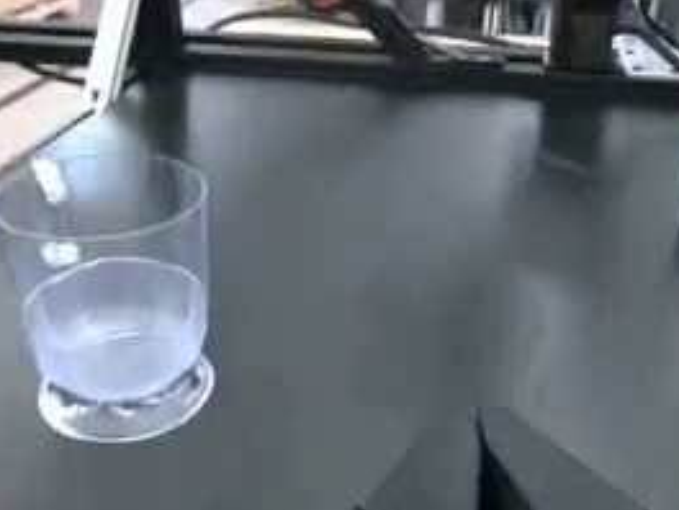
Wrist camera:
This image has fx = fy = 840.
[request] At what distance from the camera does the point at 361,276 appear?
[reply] Around 423 mm.
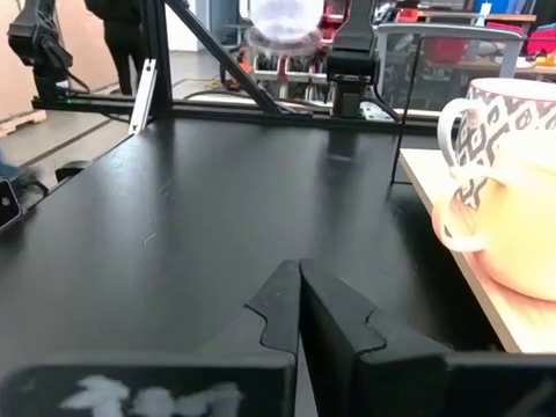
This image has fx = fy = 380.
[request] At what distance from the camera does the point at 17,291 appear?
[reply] Around 292 mm.
